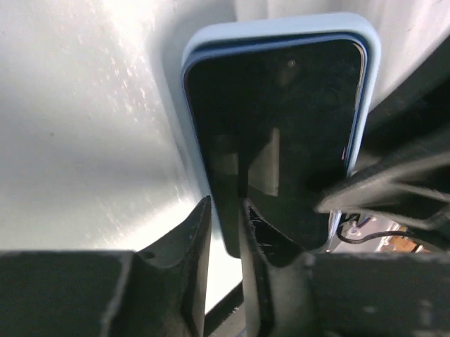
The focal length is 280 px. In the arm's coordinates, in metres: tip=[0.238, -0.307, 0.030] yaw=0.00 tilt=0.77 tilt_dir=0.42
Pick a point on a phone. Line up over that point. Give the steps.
Phone: at (281, 140)
Spot straight below the gripper: (220, 200)
Offset right in the picture ≈ 0.021 m
Offset up in the picture ≈ 0.037 m
Picture right, in the arm's axes = (cos(yaw), sin(yaw)) = (cos(0.00), sin(0.00)) = (1.000, 0.000)
Picture up, in the arm's axes = (-sin(yaw), cos(yaw)) = (0.000, 1.000)
Move = offset right * picture right + offset up * picture up = 0.021 * (1.000, 0.000) + 0.037 * (0.000, 1.000) = (0.021, 0.037) m
New position = tip + move = (0.238, -0.307) + (0.021, 0.037) = (0.259, -0.270) m
Distance to move = sqrt(0.021^2 + 0.037^2) = 0.043 m
Lined up before the move (within 0.02 m)? 0.043 >= 0.02, so no
